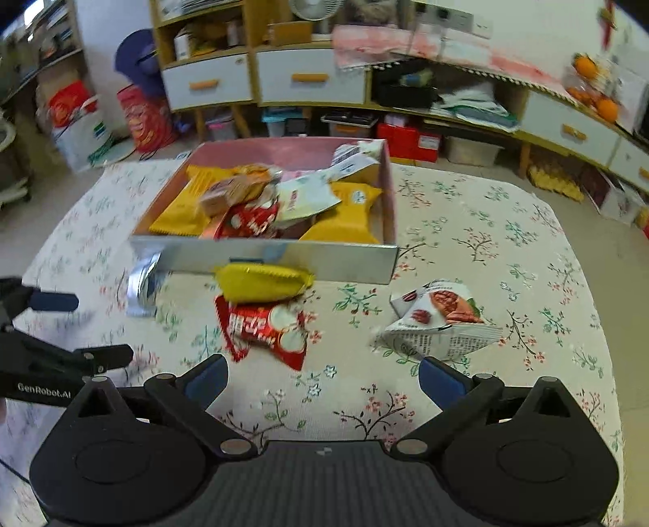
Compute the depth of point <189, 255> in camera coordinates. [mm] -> 251 mm
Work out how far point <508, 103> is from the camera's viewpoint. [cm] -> 76.5 cm
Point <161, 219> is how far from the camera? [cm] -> 27.4 cm
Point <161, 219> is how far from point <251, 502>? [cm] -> 30.2 cm
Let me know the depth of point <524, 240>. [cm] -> 29.9 cm
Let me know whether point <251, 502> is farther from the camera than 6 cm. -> no
